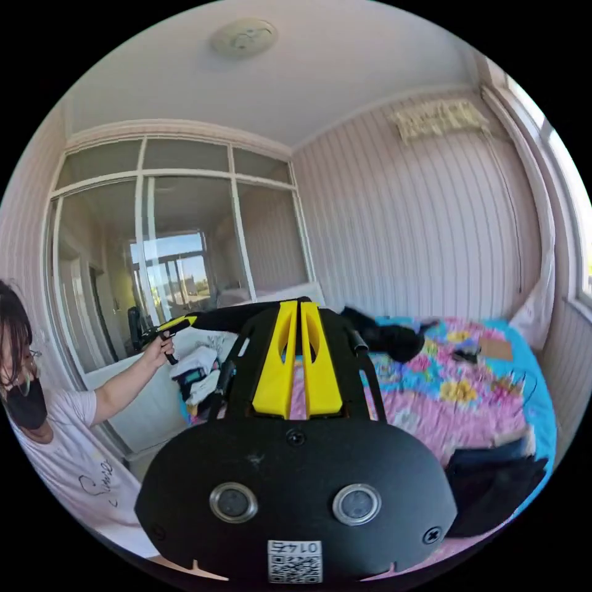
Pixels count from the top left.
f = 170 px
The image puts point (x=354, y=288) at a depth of 7.6 feet.
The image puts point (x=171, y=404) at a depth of 4.3 feet.
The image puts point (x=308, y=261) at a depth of 8.6 feet.
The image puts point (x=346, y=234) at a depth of 7.1 feet.
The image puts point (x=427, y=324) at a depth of 5.0 feet.
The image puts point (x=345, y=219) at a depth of 6.9 feet.
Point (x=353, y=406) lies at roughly 0.2 feet from the camera.
